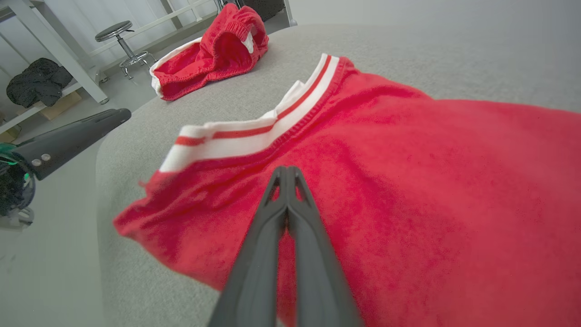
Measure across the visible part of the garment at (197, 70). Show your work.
True span ≈ 18.5 cm
Opposite edges: (163, 99), (260, 19)
Span in pixels = √((260 − 163)² + (99 − 19)²) = 126 px
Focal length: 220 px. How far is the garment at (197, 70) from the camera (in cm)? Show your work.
Depth = focal length × true span / span in pixels = 220 × 18.5 / 126 = 32.3 cm
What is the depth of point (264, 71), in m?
0.316
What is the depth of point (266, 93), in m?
0.264
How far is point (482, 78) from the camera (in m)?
0.195
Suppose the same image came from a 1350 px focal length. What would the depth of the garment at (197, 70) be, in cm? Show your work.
Depth = focal length × true span / span in pixels = 1350 × 18.5 / 126 = 198.2 cm
